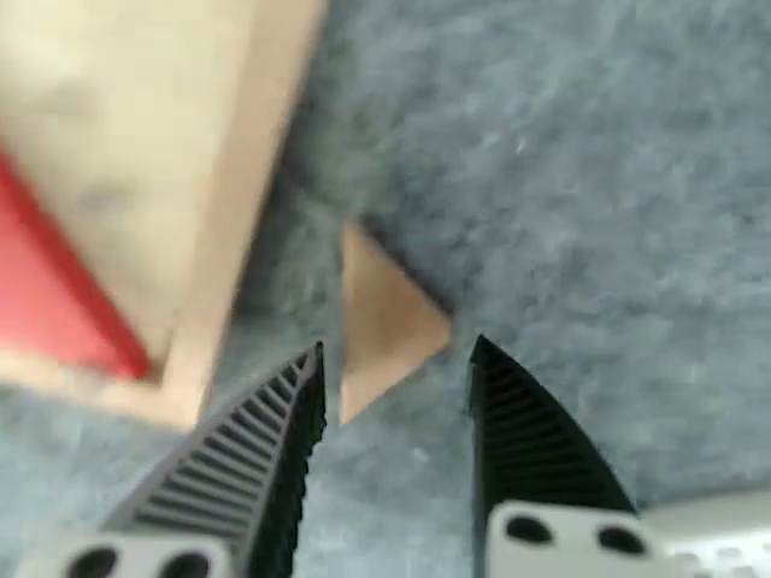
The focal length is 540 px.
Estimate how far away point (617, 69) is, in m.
0.105
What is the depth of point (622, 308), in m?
0.122
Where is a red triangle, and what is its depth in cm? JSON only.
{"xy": [57, 313], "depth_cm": 11.8}
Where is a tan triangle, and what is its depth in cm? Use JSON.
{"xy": [394, 325], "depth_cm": 11.8}
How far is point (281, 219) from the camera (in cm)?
11.8
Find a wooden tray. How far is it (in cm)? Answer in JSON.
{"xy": [146, 108], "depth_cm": 11.1}
